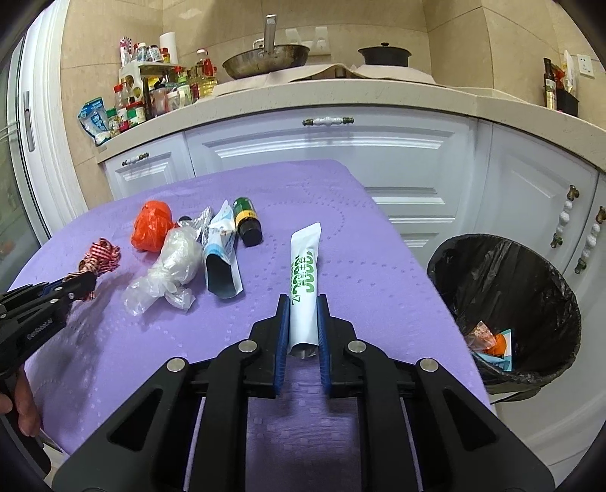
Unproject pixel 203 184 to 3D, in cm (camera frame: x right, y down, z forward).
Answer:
(-19.2, -11.4, 40.9)

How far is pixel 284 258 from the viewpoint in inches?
7.58

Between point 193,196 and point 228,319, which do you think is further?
point 193,196

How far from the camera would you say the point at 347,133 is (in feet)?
1.71

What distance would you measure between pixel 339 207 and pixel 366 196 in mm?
50

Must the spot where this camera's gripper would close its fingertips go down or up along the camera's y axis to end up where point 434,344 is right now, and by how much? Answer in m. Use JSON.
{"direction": "down", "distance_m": 0.023}

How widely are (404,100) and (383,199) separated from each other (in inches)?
10.90

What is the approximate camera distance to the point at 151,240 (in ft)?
0.66

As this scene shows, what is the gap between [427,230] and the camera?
652 millimetres

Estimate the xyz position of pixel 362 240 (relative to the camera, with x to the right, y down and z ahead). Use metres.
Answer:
(0.053, -0.004, 0.206)

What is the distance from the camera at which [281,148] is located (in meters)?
0.56

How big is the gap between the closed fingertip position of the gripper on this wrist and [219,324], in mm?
63

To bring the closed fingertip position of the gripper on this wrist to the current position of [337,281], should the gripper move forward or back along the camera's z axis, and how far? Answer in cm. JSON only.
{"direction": "forward", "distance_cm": 3.6}

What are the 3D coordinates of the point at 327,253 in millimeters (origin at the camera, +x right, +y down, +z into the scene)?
(20, 8, 194)

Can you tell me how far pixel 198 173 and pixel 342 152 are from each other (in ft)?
1.34

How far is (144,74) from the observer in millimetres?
583

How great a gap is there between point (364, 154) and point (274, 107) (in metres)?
0.25

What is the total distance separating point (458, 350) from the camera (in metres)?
0.11

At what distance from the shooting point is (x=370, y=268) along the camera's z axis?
0.572 feet

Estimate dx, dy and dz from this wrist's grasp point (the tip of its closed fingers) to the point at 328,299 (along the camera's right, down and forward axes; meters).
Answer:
(0.015, 0.001, 0.023)

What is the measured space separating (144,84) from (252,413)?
3.025 feet

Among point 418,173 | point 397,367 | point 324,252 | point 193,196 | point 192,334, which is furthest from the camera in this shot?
point 418,173

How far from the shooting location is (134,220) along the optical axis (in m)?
0.32

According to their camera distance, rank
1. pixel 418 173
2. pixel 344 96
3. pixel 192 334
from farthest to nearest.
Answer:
pixel 418 173, pixel 344 96, pixel 192 334

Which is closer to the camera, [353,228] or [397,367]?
[397,367]

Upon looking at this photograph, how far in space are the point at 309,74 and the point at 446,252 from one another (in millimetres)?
515

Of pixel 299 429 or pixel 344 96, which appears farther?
pixel 344 96
